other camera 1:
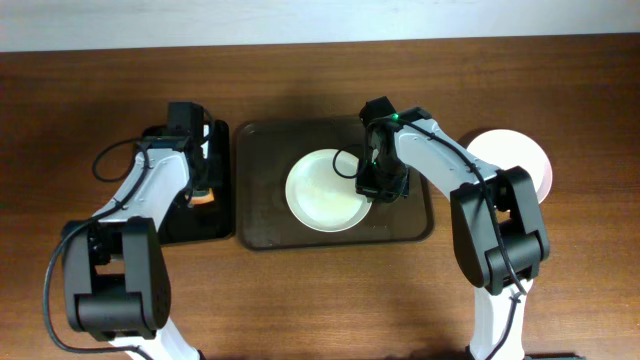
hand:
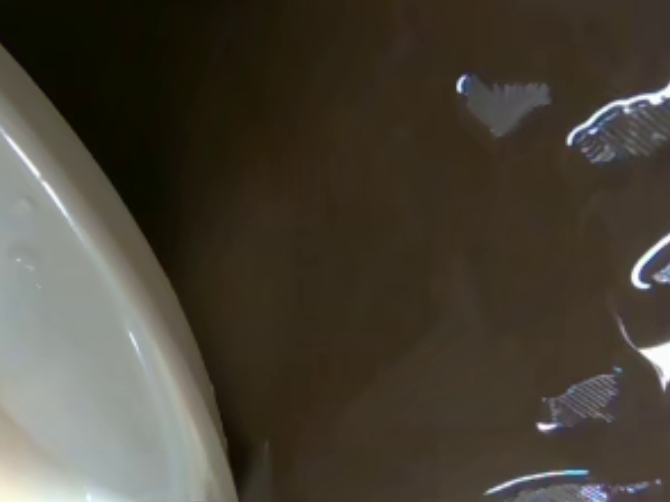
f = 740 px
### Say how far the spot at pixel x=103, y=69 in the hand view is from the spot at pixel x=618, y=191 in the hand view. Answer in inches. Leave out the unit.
2.1

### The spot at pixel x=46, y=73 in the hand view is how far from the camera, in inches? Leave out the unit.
2.8

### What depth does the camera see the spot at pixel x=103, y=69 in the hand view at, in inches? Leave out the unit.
2.8

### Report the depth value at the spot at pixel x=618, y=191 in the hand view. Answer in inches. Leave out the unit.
3.0

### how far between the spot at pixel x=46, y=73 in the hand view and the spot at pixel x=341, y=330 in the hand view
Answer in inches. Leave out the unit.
1.7

